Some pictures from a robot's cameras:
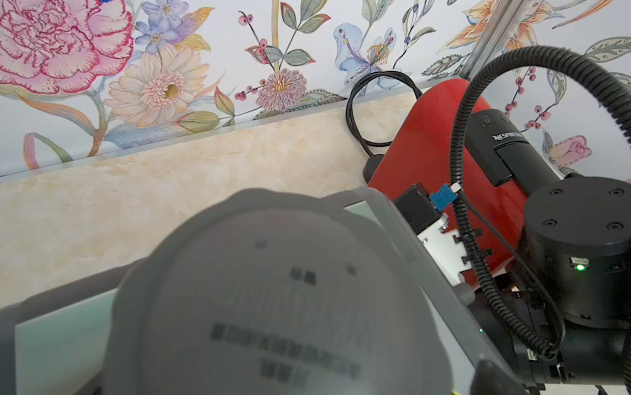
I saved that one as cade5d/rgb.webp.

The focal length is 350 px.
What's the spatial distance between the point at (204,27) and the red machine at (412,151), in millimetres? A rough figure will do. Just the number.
292
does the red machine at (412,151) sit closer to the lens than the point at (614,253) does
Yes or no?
no
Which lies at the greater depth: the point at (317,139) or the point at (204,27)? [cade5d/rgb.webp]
point at (317,139)
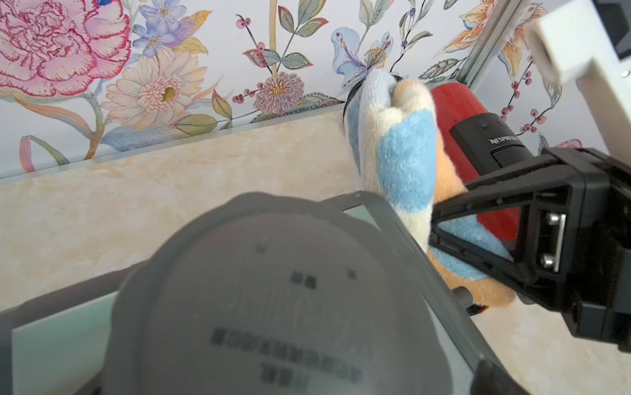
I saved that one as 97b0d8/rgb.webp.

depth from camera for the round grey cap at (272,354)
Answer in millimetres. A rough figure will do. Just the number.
61
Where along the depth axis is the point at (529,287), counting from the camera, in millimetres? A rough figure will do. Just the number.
187
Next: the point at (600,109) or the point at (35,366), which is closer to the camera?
point at (35,366)
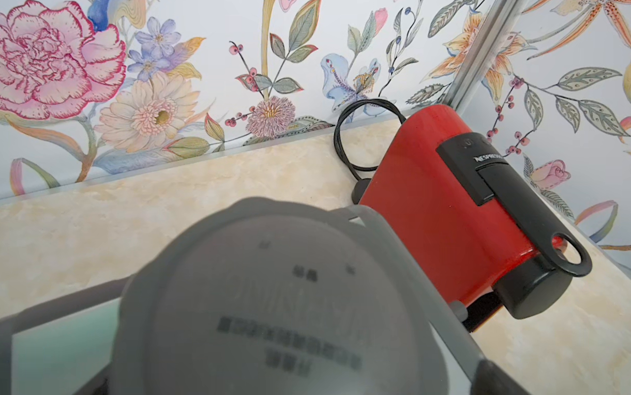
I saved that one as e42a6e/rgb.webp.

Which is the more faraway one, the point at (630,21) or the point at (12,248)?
point at (630,21)
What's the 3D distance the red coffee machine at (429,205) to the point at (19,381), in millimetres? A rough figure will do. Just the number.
329
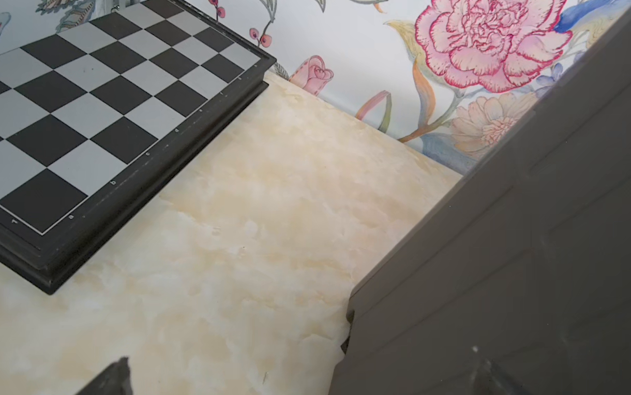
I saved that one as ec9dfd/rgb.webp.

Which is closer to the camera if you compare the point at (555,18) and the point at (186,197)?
point at (186,197)
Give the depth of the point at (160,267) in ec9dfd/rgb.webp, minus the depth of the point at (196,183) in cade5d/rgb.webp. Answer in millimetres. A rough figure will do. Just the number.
-211
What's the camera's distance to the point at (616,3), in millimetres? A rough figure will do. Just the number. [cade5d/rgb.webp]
562
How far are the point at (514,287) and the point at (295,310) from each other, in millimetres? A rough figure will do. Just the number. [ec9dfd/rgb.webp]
185
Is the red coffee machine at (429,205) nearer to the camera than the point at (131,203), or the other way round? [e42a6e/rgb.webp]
red coffee machine at (429,205)
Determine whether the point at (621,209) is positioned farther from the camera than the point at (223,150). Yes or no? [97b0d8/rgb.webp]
no
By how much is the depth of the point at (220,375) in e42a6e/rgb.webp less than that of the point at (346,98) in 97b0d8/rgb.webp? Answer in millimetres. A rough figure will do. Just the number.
602
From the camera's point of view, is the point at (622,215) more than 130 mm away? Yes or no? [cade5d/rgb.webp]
yes
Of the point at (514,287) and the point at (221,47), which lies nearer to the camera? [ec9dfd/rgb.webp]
point at (514,287)
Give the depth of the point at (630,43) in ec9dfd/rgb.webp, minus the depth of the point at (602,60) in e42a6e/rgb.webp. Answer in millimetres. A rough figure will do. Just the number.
-471
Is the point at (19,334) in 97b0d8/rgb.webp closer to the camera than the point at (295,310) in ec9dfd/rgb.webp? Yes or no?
yes
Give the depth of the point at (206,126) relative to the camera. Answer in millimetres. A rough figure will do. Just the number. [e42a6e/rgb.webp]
528
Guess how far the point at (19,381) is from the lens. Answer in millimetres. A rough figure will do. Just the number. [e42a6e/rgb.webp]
95
